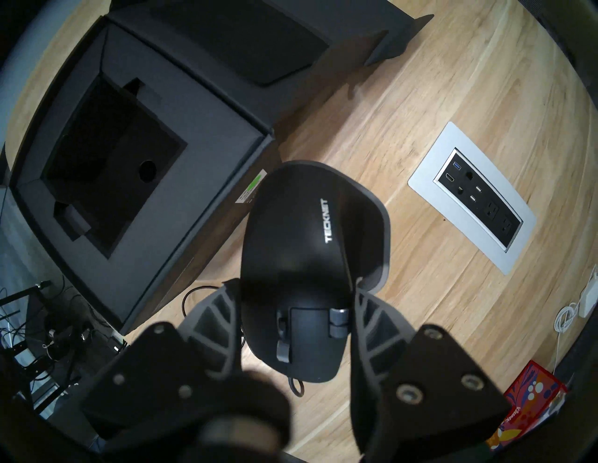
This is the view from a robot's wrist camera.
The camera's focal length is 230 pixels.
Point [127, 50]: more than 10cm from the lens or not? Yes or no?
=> yes
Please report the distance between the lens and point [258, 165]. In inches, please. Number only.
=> 6.9
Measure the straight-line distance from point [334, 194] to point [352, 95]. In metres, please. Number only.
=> 0.264
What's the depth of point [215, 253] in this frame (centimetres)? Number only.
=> 30.1
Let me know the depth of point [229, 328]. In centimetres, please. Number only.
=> 8.3
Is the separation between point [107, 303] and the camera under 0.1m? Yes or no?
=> no
